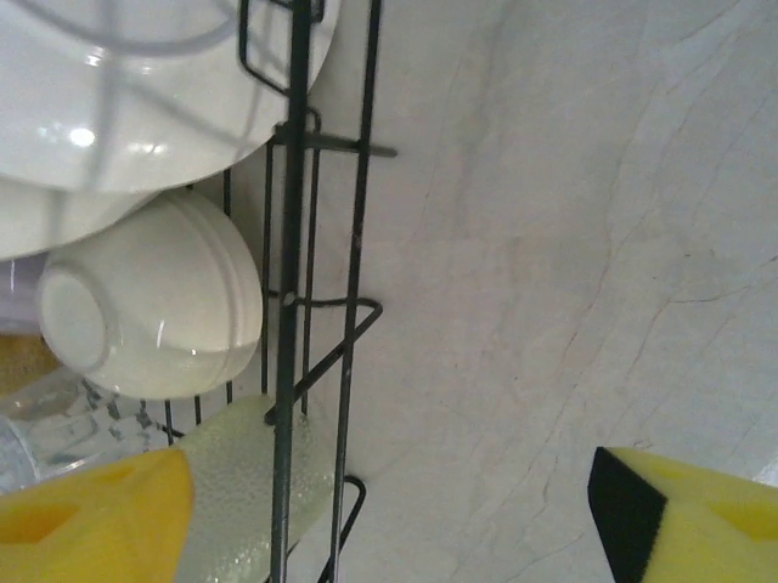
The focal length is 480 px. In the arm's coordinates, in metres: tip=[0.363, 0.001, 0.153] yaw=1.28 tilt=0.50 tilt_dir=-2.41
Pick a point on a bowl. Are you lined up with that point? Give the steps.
Bowl: pixel (153, 309)
Where the gripper would land: (520, 312)
Offset right in the picture ≈ -0.140 m
Offset up in the picture ≈ 0.007 m
Picture right, in the arm's axes = (cos(yaw), sin(yaw)) = (cos(1.28), sin(1.28)) = (0.287, 0.958)
Picture up, in the arm's axes = (-sin(yaw), cos(yaw)) = (-0.958, 0.287)
Move = offset right · picture right + offset up · picture up = -0.140 · (0.287, 0.958) + 0.007 · (-0.958, 0.287) = (-0.047, -0.132) m
New position = tip + move = (0.363, 0.001) + (-0.047, -0.132) = (0.316, -0.131) m
Distance to move = √((-0.047)² + (-0.132)²) = 0.140 m
Lined up (within 0.02 m)? 0.140 ≥ 0.02, so no
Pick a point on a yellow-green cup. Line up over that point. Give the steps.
Yellow-green cup: pixel (243, 486)
Where the gripper would land: (520, 312)
Offset right in the picture ≈ -0.103 m
Offset up in the picture ≈ -0.071 m
Picture right, in the arm's axes = (cos(yaw), sin(yaw)) = (cos(1.28), sin(1.28)) = (0.287, 0.958)
Picture up, in the arm's axes = (-sin(yaw), cos(yaw)) = (-0.958, 0.287)
Move = offset right · picture right + offset up · picture up = -0.103 · (0.287, 0.958) + (-0.071) · (-0.958, 0.287) = (0.038, -0.119) m
New position = tip + move = (0.363, 0.001) + (0.038, -0.119) = (0.401, -0.118) m
Distance to move = √(0.038² + (-0.119)²) = 0.125 m
Lined up before the move (within 0.02 m)? 0.125 ≥ 0.02, so no
